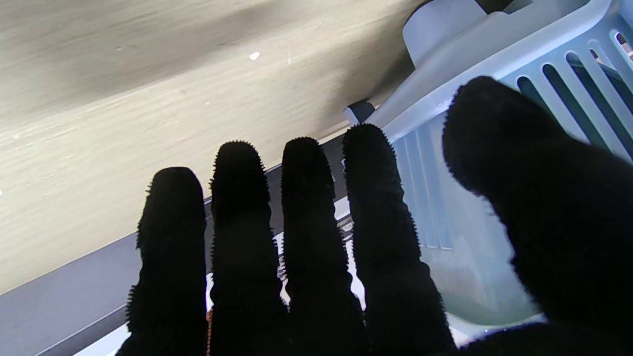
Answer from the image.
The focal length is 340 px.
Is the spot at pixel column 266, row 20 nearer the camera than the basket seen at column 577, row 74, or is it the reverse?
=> That would be the spot at pixel column 266, row 20.
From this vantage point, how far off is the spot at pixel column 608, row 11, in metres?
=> 0.230 m or so.
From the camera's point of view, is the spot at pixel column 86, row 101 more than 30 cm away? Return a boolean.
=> False
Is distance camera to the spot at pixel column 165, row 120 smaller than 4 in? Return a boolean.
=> False
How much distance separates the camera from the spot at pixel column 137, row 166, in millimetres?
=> 240 mm, roughly.
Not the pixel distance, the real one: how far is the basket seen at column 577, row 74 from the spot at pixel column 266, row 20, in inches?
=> roughly 7.8 in
